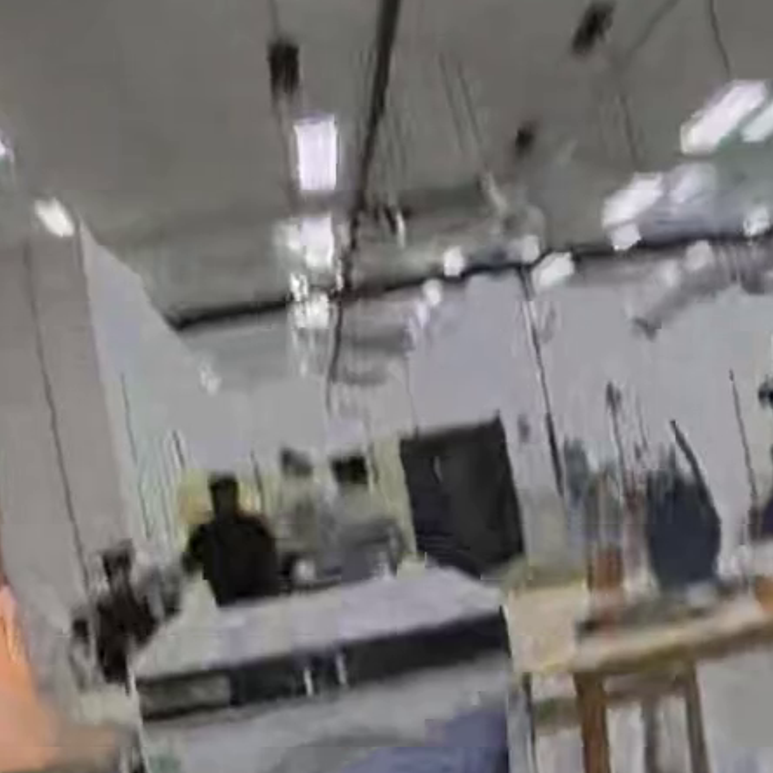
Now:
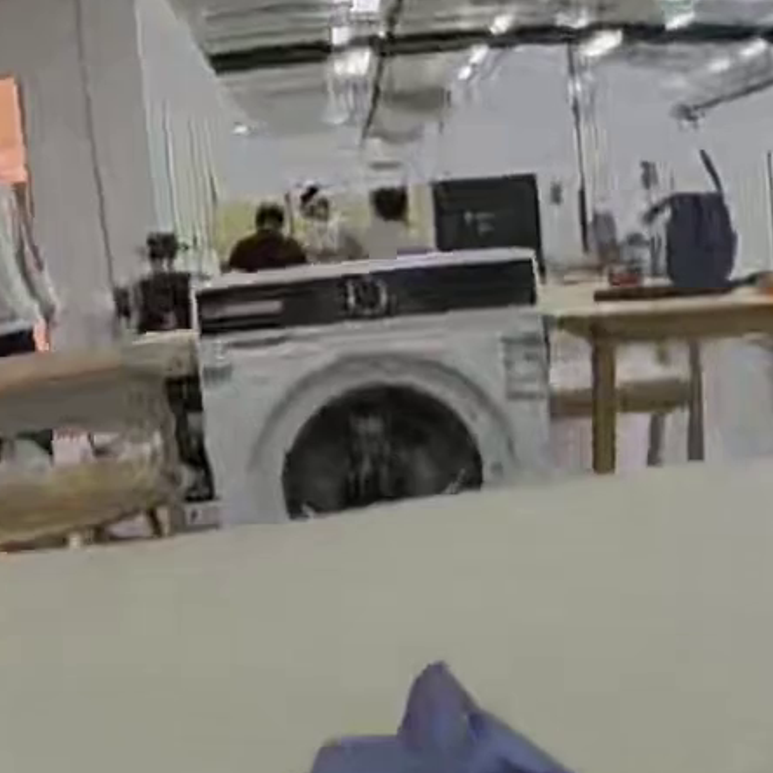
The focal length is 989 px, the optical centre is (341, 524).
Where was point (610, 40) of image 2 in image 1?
[561, 266]
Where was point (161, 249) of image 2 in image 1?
[116, 565]
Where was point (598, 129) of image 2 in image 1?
[559, 357]
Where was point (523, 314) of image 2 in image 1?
[496, 671]
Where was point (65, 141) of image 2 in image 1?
[26, 420]
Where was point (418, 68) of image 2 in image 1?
[377, 313]
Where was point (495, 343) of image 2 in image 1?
[466, 710]
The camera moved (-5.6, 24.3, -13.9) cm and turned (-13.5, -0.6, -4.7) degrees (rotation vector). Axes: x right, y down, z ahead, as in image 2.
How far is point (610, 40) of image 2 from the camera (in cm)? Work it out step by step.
In image 1: (561, 266)
Lens distortion: too large to triangulate
Depth by eye: about 782.5 cm
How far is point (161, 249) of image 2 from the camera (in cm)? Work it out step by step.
In image 1: (116, 565)
Lens distortion: too large to triangulate
Depth by eye: about 304.1 cm
